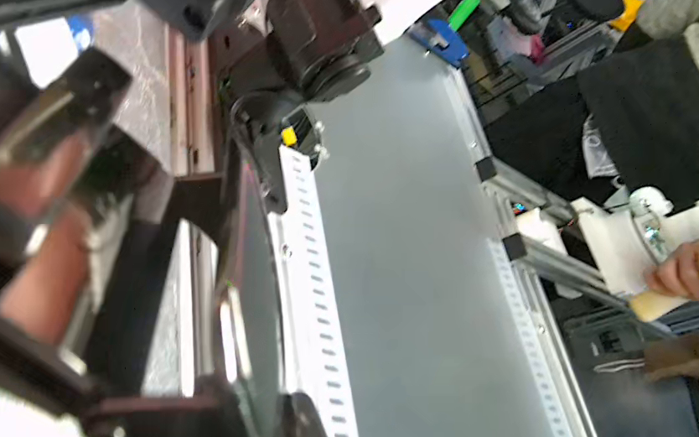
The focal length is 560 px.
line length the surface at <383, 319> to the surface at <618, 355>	737 millimetres
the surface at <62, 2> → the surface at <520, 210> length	881 millimetres
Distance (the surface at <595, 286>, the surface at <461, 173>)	320 millimetres
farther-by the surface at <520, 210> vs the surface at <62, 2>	821 millimetres
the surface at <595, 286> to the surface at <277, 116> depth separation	544 millimetres
